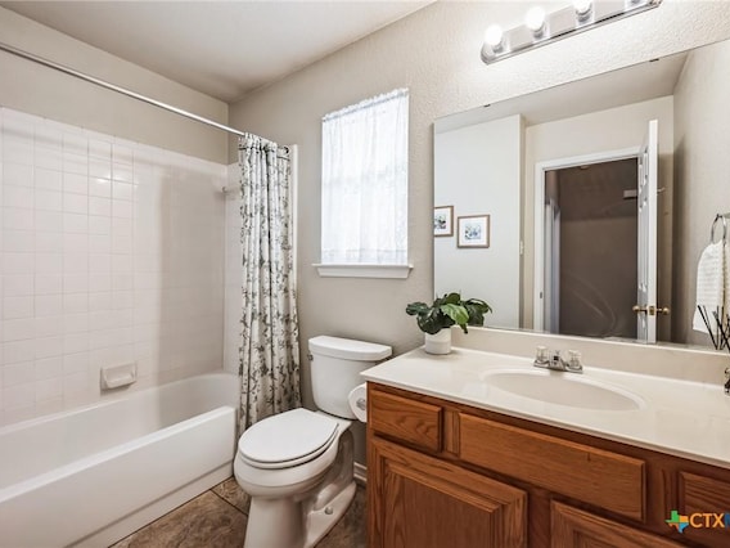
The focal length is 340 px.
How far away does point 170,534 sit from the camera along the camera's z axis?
1.53m

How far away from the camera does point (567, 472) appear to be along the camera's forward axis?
867 mm

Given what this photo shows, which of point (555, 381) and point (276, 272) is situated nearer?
point (555, 381)

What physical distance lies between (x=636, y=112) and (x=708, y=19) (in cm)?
31

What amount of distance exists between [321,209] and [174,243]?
1.11 m

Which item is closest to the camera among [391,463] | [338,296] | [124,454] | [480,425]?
[480,425]

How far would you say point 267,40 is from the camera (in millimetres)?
1877

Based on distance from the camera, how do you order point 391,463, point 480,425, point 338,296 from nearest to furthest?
1. point 480,425
2. point 391,463
3. point 338,296

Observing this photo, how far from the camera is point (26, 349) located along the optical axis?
5.71ft

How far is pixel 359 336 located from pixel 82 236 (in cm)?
166

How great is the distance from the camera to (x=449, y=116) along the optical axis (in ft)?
5.14

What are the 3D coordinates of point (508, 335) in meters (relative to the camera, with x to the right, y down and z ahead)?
(0.62, 0.26, 1.45)

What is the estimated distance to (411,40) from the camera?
5.54ft

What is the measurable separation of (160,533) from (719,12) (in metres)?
2.92

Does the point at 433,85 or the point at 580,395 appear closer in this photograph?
the point at 580,395

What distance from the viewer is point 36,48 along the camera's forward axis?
1765mm

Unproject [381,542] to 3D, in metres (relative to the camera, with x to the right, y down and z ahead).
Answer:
(0.06, 0.96, 1.21)

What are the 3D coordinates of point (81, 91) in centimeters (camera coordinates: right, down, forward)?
(-160, -103, 192)

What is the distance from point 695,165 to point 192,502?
2.59 metres

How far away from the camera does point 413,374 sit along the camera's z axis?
4.03ft

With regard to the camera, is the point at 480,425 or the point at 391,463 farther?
the point at 391,463

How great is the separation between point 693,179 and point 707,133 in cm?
15

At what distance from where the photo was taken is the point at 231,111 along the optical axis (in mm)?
2613
